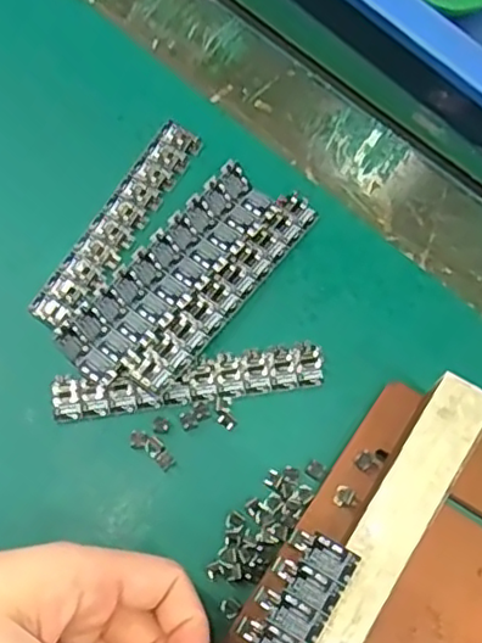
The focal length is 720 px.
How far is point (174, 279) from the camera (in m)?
0.291
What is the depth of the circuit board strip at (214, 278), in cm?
29.9
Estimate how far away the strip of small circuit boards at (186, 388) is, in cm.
28.9
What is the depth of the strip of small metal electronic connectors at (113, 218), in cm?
30.6
